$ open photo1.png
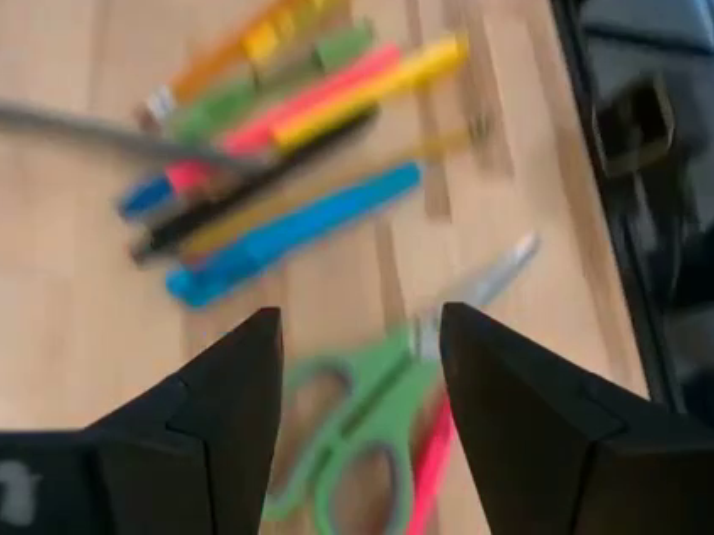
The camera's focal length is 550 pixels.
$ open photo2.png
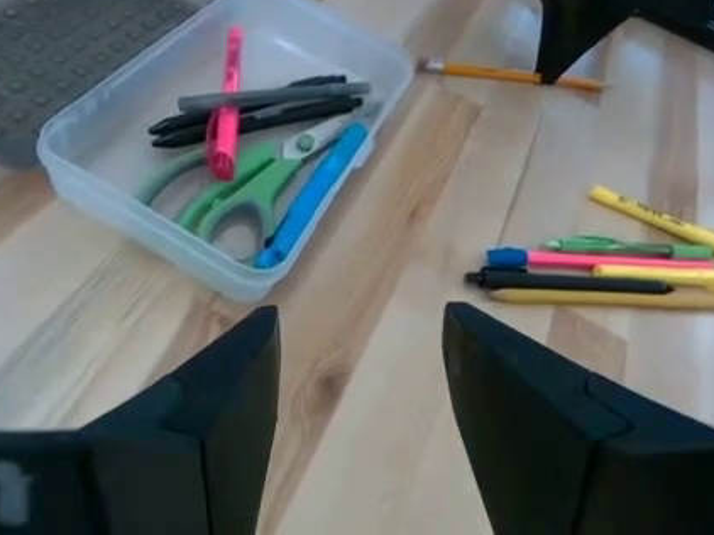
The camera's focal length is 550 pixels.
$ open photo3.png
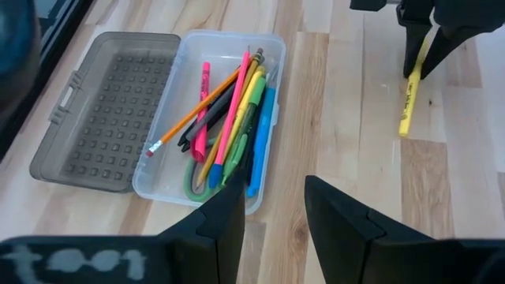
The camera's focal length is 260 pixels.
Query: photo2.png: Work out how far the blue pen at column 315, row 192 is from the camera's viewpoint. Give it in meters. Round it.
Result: 0.30 metres.
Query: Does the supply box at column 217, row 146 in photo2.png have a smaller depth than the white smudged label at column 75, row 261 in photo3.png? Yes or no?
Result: No.
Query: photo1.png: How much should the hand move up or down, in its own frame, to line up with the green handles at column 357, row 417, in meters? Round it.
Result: 0.10 metres down.
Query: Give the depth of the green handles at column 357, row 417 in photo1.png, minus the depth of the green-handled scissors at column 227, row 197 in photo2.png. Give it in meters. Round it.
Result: -0.06 metres.
